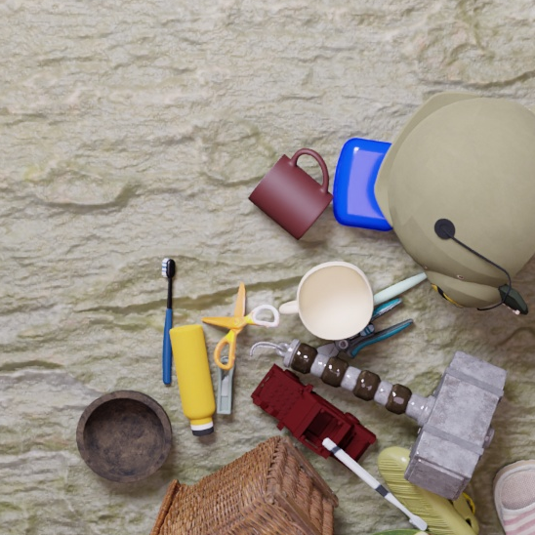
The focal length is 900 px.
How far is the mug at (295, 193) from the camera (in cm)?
112.5
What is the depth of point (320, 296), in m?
1.095
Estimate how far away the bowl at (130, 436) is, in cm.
117.6
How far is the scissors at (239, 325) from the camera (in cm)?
115.1
